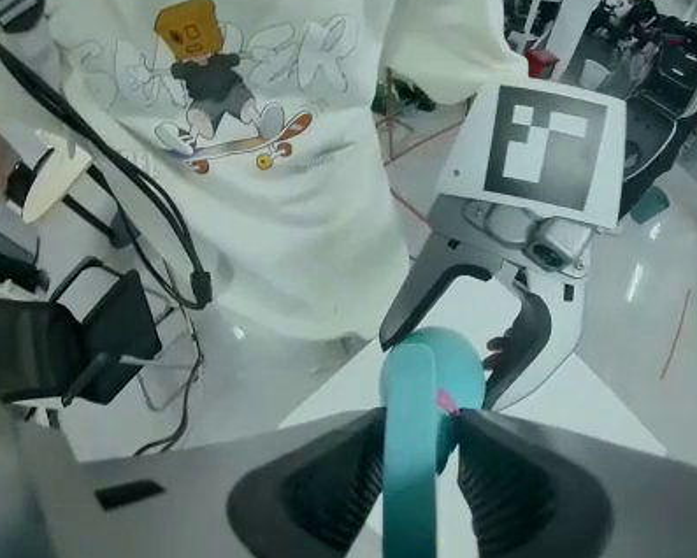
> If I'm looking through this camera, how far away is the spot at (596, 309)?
1.170 m
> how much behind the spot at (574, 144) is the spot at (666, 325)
0.898 m
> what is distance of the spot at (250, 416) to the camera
1.409 m
